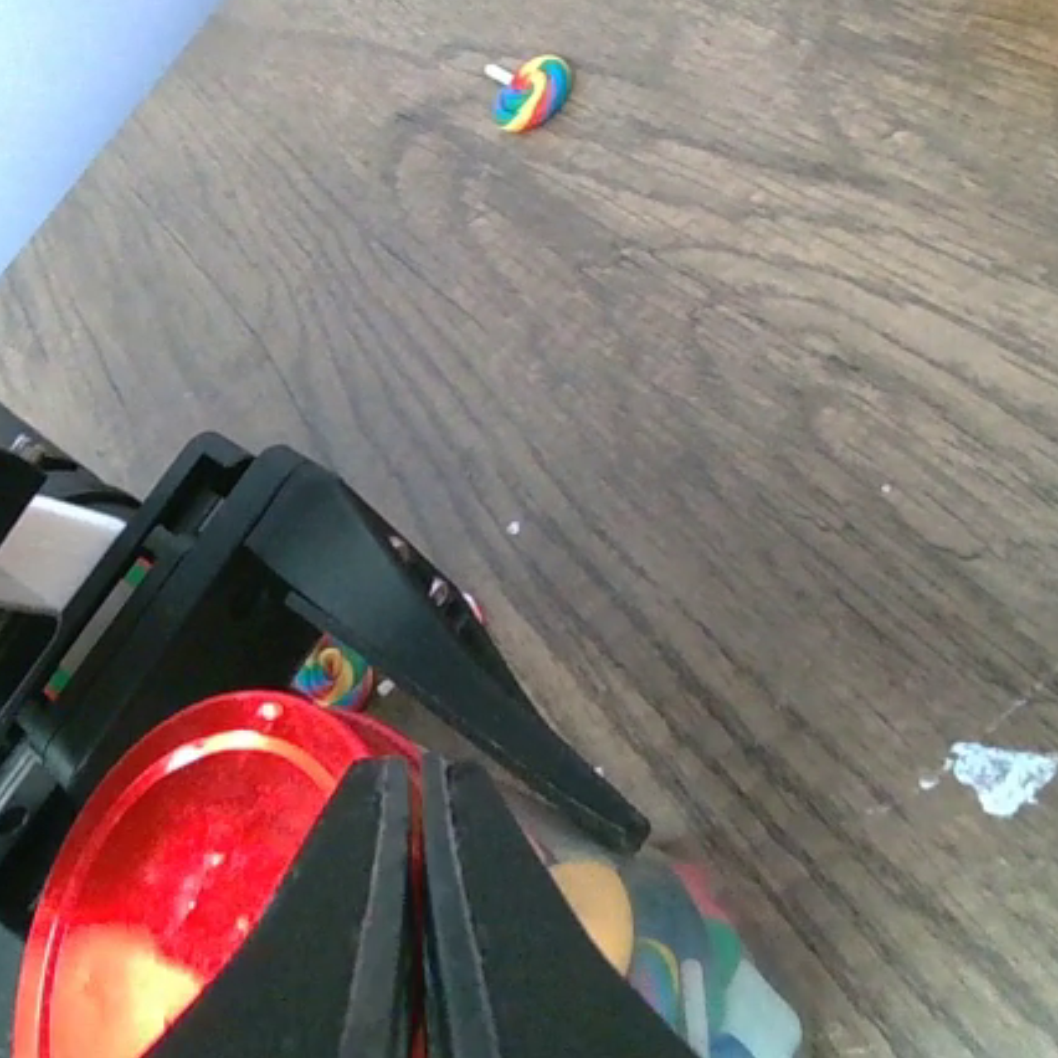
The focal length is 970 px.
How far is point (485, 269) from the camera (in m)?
0.306
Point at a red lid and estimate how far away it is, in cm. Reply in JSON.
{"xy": [185, 840], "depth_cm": 12.2}
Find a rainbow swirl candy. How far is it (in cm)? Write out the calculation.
Location: (537, 93)
Edge pixels: (501, 126), (564, 63)
Size in pixels = √((564 - 501)² + (126 - 63)²) = 89 px
True size ≈ 2.8 cm
Depth = focal length · true size / size in pixels = 970 · 2.8 / 89 = 30.5 cm
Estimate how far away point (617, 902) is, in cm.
13.8
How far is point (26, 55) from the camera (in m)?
0.544
